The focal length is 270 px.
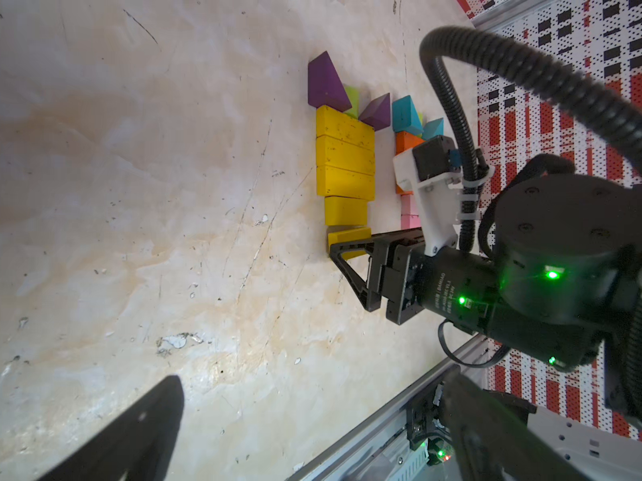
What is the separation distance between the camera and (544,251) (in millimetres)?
135

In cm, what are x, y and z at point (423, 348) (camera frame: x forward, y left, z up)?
(47.0, -17.3, -17.3)

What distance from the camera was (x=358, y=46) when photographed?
1.142ft

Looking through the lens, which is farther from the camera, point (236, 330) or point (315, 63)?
point (315, 63)

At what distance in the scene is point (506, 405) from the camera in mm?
398

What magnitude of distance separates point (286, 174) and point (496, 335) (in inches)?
8.46

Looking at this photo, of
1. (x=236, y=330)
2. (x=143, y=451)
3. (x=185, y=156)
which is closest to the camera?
(x=143, y=451)

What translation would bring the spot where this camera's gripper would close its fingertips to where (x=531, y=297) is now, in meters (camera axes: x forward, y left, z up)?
(0.051, -0.113, 0.021)

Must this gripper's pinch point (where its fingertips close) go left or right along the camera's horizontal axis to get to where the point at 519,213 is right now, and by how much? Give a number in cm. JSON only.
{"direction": "right", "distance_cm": 11.2}

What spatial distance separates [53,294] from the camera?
0.152 m

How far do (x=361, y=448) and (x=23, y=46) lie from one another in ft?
1.497

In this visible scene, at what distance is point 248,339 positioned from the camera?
23.9cm

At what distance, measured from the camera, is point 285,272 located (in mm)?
268

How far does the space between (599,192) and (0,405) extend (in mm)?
333

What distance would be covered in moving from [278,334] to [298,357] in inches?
1.49

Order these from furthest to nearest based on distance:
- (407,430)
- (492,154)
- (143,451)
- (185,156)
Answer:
(492,154)
(407,430)
(185,156)
(143,451)

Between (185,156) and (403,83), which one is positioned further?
(403,83)

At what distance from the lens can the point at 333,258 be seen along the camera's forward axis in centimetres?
29.5

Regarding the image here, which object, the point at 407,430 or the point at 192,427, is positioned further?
the point at 407,430

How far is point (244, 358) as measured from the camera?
0.237 meters

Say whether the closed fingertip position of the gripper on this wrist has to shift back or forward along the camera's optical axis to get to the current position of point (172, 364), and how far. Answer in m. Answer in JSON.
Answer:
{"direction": "forward", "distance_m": 0.101}

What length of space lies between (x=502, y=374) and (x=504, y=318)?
64.6 centimetres

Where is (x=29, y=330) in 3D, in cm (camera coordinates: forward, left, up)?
(14.6, 16.2, -4.7)

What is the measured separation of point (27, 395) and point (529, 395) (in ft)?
2.824

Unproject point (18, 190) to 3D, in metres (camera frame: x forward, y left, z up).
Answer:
(0.142, 0.166, 0.026)

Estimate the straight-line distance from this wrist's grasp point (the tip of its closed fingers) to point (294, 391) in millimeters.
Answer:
204

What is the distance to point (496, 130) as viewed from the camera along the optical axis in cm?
68.4
